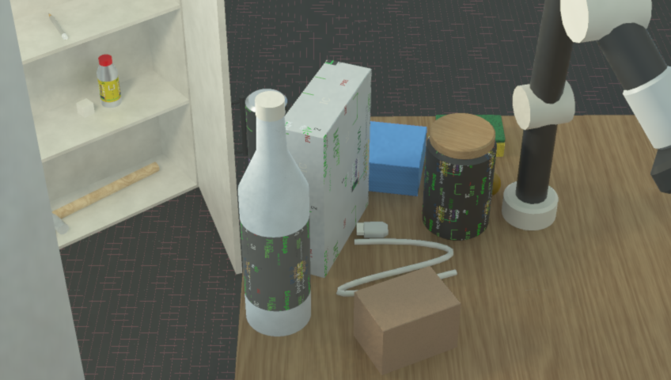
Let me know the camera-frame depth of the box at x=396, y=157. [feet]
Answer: 5.0 ft
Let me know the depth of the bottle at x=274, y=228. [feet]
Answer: 4.0 ft
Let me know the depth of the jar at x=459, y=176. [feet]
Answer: 4.5 ft
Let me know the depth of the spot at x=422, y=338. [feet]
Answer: 4.2 ft
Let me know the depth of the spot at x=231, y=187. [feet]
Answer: 7.9 ft
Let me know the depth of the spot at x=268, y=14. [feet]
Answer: 11.3 ft
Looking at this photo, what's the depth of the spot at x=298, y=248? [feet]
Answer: 4.1 ft
